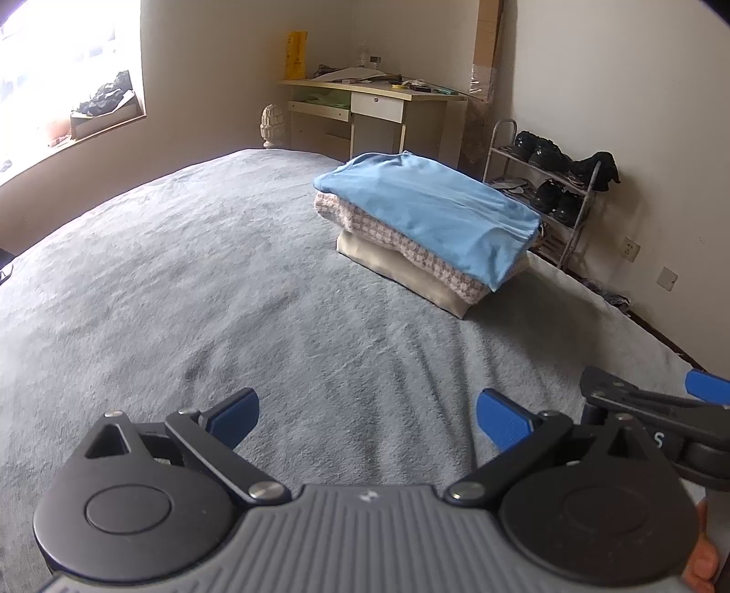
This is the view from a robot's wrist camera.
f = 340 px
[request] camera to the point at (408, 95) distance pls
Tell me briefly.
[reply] The point at (408, 95) appears at a camera distance of 1097 mm.
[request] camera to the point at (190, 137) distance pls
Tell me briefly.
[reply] The point at (190, 137) appears at a camera distance of 1457 mm.
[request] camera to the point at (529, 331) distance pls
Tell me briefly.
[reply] The point at (529, 331) appears at a camera distance of 400 mm.
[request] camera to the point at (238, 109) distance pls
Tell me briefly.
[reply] The point at (238, 109) appears at a camera distance of 1558 mm.
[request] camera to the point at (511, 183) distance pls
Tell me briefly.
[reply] The point at (511, 183) appears at a camera distance of 1323 mm.
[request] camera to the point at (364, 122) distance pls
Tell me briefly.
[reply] The point at (364, 122) appears at a camera distance of 1379 mm.
